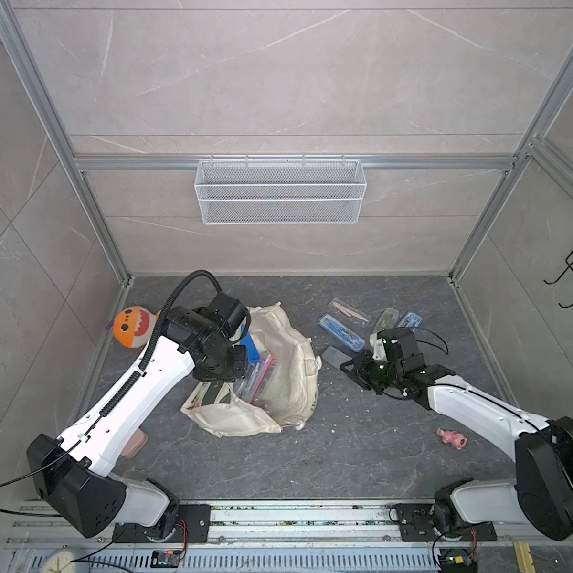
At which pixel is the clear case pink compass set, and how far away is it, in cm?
(354, 313), 111.6 cm
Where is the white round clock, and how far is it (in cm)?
(61, 558), 67.8 cm
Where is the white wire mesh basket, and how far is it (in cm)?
(226, 196), 102.4 cm
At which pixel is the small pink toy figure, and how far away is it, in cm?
(453, 438), 84.2 cm
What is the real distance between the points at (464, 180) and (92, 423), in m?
1.080
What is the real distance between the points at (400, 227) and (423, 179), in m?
0.165
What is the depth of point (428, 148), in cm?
92.2
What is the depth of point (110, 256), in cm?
116.0
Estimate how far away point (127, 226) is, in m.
1.110
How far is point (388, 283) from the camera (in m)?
1.209
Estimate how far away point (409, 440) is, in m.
0.868
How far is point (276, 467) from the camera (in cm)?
83.2
